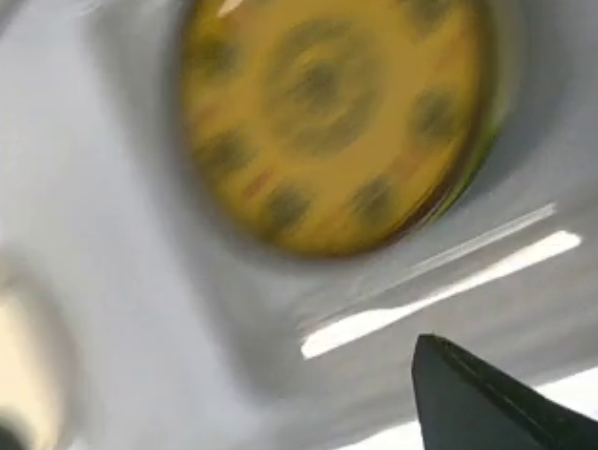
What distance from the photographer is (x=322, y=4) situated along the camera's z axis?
0.302m

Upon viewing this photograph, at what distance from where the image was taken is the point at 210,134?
0.339 m

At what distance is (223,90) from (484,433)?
0.247m

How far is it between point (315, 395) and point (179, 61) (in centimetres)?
17.1

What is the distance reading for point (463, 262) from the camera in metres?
0.319

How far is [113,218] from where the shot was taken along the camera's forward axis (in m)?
0.425

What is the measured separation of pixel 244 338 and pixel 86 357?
12.5 centimetres

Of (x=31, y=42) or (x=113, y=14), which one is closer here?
(x=113, y=14)

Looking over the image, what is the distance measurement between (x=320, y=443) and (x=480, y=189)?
5.80 inches

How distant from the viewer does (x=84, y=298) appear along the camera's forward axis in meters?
0.445

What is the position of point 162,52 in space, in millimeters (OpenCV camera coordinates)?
(-72, -90, 390)

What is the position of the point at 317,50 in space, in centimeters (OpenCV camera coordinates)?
(0.7, -7.0, 30.6)

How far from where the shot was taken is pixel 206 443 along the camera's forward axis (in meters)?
0.406

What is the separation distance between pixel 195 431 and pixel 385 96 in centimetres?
22.0

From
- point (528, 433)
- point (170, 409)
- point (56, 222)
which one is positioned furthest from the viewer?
point (56, 222)

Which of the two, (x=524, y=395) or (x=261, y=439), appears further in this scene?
(x=261, y=439)

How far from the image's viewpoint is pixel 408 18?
28.5cm

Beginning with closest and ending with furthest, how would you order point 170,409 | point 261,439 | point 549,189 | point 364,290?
point 549,189, point 364,290, point 261,439, point 170,409

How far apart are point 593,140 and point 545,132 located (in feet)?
0.057

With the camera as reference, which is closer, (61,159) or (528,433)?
(528,433)

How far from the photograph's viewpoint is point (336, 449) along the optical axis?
363 mm

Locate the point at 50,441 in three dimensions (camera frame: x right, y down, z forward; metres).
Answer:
(-0.163, 0.142, 0.472)

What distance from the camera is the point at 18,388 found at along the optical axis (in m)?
0.487
